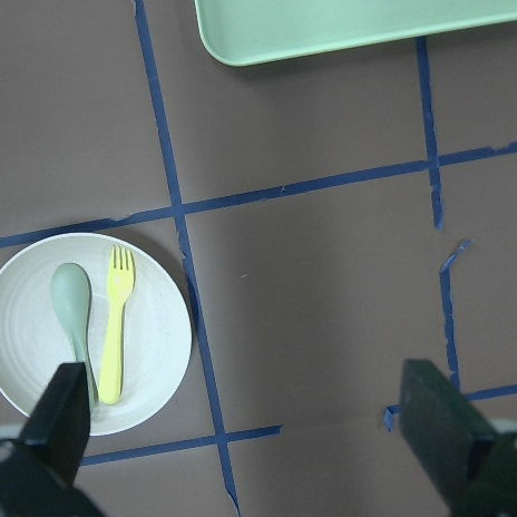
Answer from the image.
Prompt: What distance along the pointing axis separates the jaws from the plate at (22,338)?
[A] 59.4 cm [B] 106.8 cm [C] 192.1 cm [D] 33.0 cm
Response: D

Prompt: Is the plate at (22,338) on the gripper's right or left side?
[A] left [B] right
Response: A

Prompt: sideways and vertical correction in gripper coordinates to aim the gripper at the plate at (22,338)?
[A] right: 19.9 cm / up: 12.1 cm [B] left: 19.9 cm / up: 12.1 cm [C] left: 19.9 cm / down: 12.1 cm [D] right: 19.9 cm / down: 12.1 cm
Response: C

